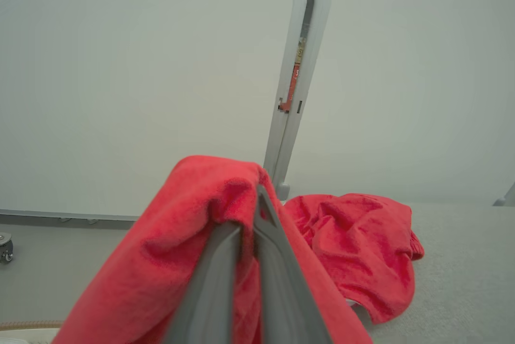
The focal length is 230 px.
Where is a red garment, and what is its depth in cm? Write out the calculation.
Location: (354, 226)
Opposite edges: (339, 196), (409, 302)
Apparent size = √((409 - 339)² + (302 - 196)²) = 127 px
True size ≈ 15.2 cm
Depth = focal length · true size / apparent size = 230 · 15.2 / 127 = 27.5 cm
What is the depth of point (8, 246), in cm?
65.0
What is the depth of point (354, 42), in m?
0.575
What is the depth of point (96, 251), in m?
0.743
